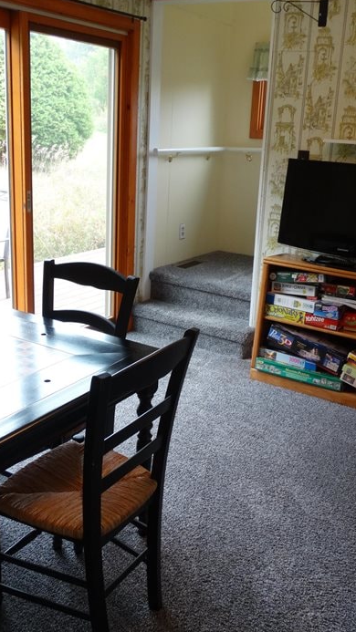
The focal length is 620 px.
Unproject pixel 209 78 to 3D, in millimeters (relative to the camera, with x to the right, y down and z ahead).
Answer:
(267, -2009, 5157)

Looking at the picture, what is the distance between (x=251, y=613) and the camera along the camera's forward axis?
202 cm

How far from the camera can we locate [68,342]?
2.17 metres

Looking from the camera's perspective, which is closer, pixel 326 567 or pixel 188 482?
pixel 326 567

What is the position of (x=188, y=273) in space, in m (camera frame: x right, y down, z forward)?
(0.08, -0.34, 4.81)

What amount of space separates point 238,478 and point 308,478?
0.33m

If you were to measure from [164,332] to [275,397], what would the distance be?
1.12m

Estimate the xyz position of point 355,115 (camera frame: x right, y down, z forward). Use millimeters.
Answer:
(1068, -1209, 3664)

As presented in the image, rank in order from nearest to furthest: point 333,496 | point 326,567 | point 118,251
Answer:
point 326,567 < point 333,496 < point 118,251

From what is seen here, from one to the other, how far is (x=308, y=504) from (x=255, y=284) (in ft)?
6.21

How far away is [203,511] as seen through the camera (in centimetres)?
253

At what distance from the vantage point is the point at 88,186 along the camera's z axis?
4175 millimetres

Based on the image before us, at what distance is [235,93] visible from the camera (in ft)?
17.7

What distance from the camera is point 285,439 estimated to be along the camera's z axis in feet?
10.4

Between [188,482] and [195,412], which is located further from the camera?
[195,412]

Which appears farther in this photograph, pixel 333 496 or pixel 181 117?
pixel 181 117

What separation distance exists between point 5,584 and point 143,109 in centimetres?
329

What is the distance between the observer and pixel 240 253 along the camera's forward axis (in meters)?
5.70

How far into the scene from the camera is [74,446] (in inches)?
82.9

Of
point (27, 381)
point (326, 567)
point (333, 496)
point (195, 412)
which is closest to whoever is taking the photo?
point (27, 381)

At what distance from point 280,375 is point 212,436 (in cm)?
86

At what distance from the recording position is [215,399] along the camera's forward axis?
11.7ft

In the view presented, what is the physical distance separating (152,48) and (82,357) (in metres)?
3.01
